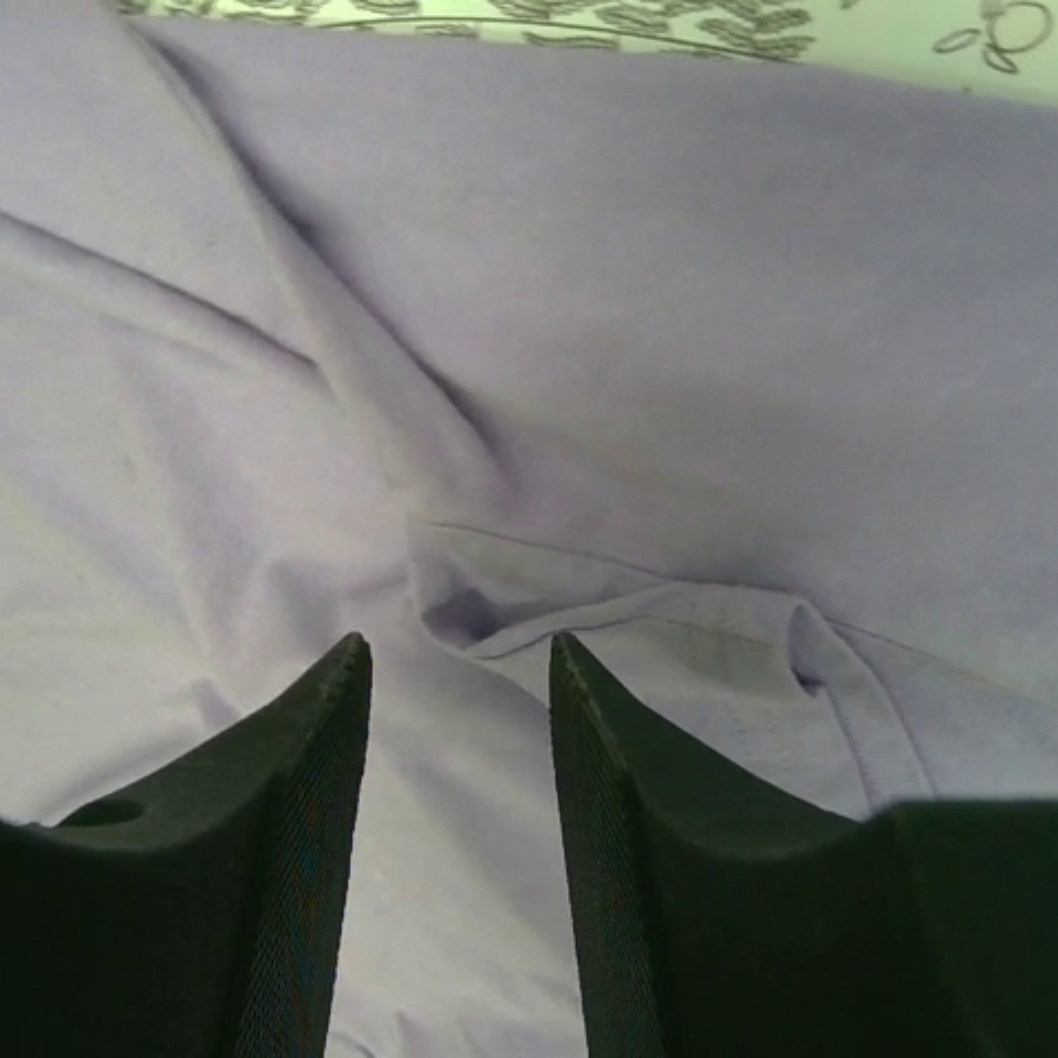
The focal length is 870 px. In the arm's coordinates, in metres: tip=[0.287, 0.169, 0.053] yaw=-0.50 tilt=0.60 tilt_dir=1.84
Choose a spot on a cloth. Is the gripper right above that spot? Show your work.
Cloth: pixel (197, 351)
Spot straight below the gripper: (546, 551)
Offset right in the picture ~ -0.090 m
Offset up in the picture ~ 0.033 m
Picture right, in the arm's axes = (cos(yaw), sin(yaw)) = (cos(-0.50), sin(-0.50)) = (0.878, -0.479)
Picture up, in the arm's axes = (-sin(yaw), cos(yaw)) = (0.479, 0.878)
Move = offset right * picture right + offset up * picture up = -0.090 * (0.878, -0.479) + 0.033 * (0.479, 0.878) = (-0.063, 0.072) m
New position = tip + move = (0.287, 0.169) + (-0.063, 0.072) = (0.224, 0.241) m
Length of the move = sqrt((-0.063)**2 + 0.072**2) = 0.096 m
Lined up (within 0.02 m)? 0.096 >= 0.02, so no
